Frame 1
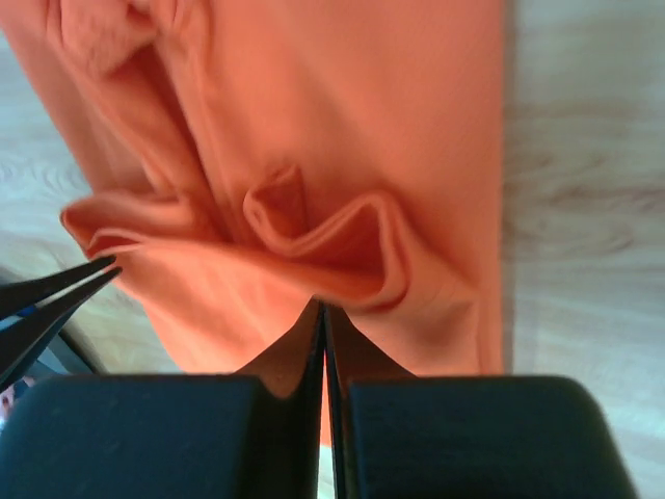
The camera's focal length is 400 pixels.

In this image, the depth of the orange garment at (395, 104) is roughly 0.11 m.
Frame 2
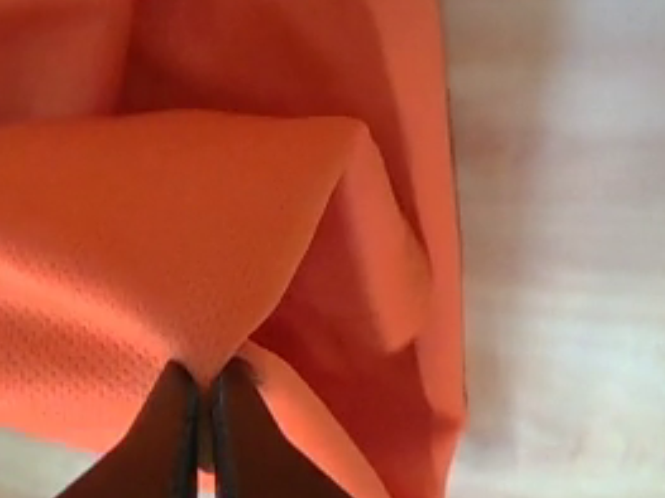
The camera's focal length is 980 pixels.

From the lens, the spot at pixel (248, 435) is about 0.11 m away.
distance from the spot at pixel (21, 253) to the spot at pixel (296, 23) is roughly 0.08 m
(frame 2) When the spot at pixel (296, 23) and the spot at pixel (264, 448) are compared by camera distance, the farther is the spot at pixel (296, 23).
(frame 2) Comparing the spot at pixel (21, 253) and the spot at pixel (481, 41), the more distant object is the spot at pixel (481, 41).
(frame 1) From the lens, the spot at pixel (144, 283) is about 0.22 m away.
